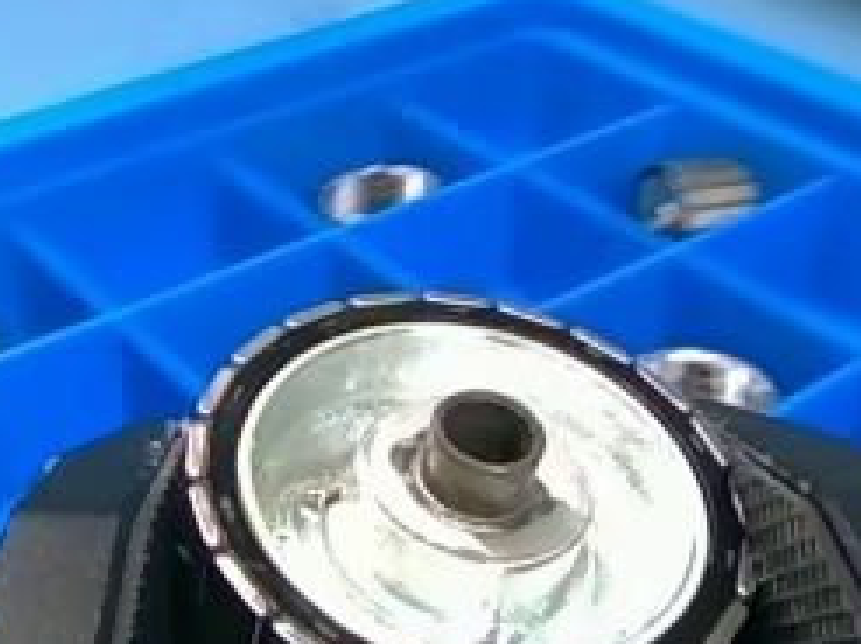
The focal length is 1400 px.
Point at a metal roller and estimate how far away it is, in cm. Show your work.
Position in the image: (474, 586)
Edges: (199, 602), (748, 593)
Size in the image = sqrt((748 - 199)^2 + (602 - 593)^2) = 549 px
Actual size: about 3.3 cm
Distance = focal length * actual size / size in the image = 1400 * 3.3 / 549 = 8.4 cm
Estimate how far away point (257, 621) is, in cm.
7.9
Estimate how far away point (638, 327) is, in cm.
28.0
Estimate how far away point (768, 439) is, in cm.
9.0
